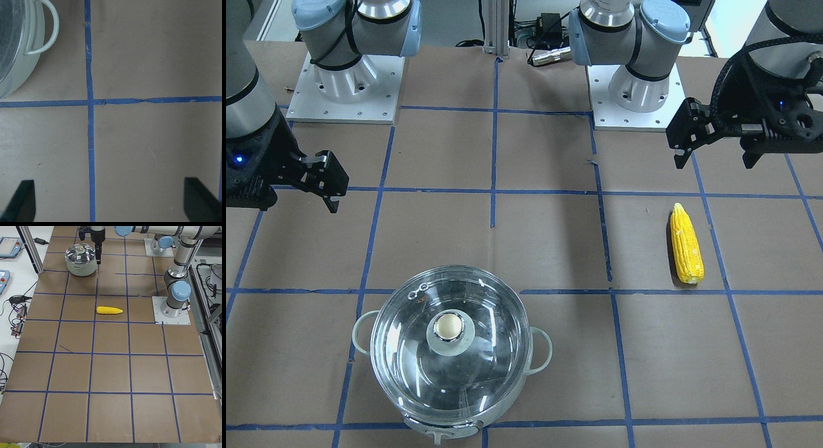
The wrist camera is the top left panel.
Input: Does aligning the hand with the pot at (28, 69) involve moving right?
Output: no
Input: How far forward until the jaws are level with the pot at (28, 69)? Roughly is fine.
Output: 0.18 m
